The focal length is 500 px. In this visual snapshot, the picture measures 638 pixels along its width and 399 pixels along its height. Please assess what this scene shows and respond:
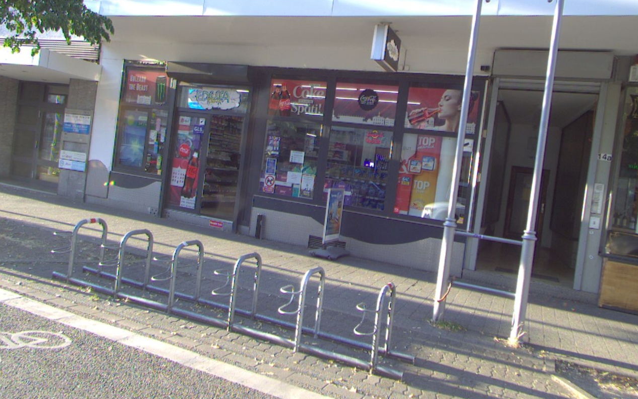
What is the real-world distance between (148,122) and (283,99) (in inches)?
135

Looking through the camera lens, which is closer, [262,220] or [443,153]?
[443,153]

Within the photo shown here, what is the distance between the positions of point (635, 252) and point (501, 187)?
603 cm

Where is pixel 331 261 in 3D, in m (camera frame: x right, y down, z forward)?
(0.21, 1.00, 8.45)

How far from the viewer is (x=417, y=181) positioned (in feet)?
28.5

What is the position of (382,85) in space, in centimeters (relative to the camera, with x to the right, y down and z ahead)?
(112, -195, 879)

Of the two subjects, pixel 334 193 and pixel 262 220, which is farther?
pixel 262 220

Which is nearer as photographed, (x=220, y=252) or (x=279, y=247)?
(x=220, y=252)

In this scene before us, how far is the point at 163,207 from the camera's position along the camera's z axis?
10.7 metres

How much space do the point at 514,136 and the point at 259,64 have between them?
23.8ft

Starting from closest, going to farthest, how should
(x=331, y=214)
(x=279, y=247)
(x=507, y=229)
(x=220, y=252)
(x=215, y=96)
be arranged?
(x=220, y=252) < (x=331, y=214) < (x=279, y=247) < (x=215, y=96) < (x=507, y=229)

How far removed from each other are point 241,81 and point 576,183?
23.3 ft

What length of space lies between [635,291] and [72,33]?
8.58 metres

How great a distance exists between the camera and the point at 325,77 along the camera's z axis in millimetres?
9270

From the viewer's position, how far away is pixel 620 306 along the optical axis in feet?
24.0

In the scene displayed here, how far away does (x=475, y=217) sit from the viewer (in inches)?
335

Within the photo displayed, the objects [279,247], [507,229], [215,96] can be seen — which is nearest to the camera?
[279,247]

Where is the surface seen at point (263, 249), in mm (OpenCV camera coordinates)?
(-983, 837, 8793)

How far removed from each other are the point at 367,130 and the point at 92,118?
670cm

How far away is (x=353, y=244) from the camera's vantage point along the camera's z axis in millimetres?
9064

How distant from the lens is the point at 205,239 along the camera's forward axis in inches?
357

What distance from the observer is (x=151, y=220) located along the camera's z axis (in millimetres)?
10364

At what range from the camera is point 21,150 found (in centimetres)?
1426
